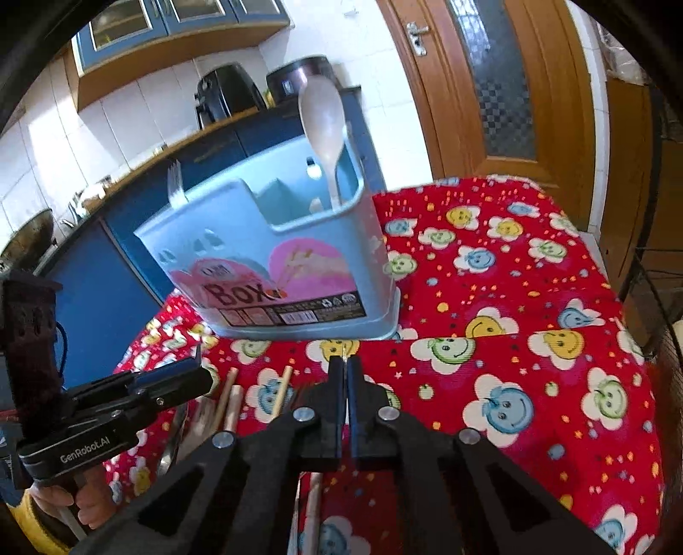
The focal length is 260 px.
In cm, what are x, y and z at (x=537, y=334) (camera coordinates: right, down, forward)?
(11.8, 2.3, 12.6)

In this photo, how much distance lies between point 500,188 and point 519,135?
3.253 feet

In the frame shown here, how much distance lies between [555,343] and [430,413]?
0.088 metres

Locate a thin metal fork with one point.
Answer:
(344, 353)

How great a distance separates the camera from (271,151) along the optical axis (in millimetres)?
161

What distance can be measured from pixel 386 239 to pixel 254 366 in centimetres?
19.0

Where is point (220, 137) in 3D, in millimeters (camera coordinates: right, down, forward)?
(-352, -459, 595)

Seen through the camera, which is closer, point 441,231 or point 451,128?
point 441,231

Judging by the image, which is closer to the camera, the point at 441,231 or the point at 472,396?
the point at 472,396

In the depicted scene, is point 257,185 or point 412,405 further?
point 257,185

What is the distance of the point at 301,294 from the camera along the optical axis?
6.59 inches

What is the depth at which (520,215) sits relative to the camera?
0.223m

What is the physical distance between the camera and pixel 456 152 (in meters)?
1.047

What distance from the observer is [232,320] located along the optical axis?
0.686 feet

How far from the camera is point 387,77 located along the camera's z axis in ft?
2.995

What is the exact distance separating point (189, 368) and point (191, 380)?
1.3 cm

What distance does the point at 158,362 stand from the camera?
241 mm

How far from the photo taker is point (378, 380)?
0.492 ft
